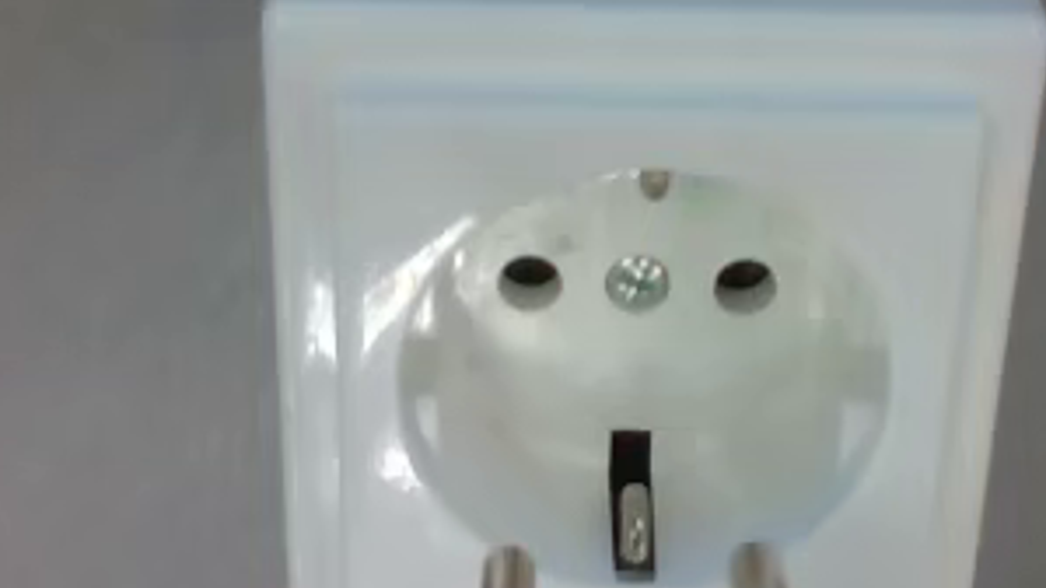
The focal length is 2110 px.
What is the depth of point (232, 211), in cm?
22.6
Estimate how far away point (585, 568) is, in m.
0.183
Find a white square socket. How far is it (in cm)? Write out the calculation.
Location: (648, 113)
Endpoints: (275, 226), (1020, 236)
Apparent size = √((1020 - 275)² + (236 - 226)²) = 745 px
Actual size ≈ 6.1 cm
Depth = focal length × actual size / apparent size = 2110 × 6.1 / 745 = 17.3 cm
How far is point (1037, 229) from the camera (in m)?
0.230
